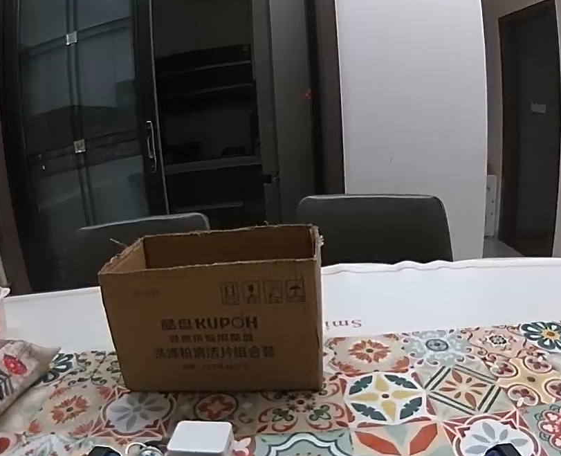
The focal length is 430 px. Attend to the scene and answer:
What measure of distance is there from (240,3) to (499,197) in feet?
9.632

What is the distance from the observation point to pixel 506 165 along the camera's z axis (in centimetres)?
347.5

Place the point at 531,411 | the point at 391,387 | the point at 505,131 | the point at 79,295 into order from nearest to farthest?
1. the point at 531,411
2. the point at 391,387
3. the point at 79,295
4. the point at 505,131

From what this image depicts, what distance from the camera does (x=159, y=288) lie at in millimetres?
406

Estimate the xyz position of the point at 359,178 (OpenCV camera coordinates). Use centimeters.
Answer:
(29.6, -19.3, 160.7)

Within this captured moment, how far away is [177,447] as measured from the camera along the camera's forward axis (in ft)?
1.068

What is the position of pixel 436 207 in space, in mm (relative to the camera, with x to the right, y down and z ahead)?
(371, -61, 985)

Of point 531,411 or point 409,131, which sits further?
point 409,131

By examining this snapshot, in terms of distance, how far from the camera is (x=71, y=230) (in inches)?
70.40

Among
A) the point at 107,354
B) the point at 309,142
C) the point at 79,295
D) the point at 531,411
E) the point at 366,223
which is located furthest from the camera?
the point at 309,142

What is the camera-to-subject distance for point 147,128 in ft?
5.471

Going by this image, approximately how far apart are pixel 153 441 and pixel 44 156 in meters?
1.727

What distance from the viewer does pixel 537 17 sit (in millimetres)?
2614

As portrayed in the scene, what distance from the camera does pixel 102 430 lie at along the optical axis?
38.5 centimetres

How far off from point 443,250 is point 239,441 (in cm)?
75.3

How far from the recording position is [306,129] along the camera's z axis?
1790mm

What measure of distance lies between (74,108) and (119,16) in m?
0.437

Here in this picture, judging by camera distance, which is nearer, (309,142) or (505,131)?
(309,142)

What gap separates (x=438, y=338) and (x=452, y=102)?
1285 millimetres

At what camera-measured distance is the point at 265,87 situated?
1767mm

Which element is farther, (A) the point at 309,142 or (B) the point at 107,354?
(A) the point at 309,142

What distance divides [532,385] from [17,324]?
0.846 meters

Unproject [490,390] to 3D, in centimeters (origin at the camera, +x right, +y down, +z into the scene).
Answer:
(22.8, 16.7, 39.7)
